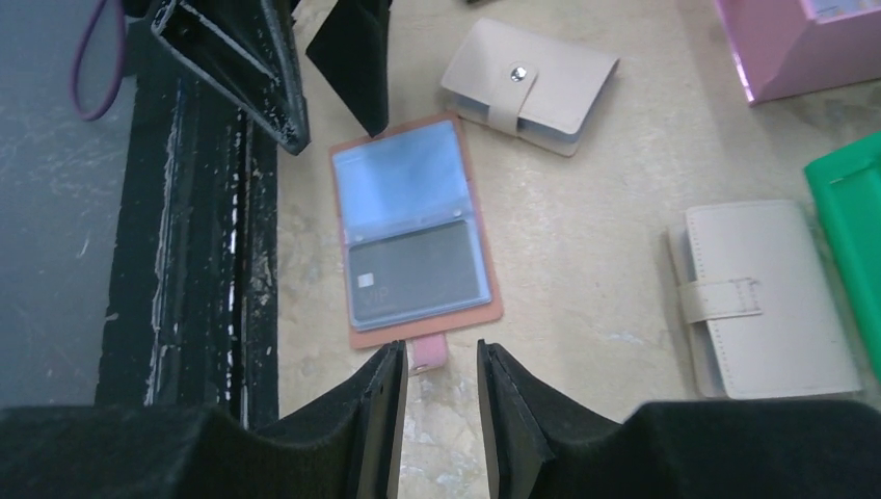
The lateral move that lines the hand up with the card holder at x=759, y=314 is 0.16 m right.
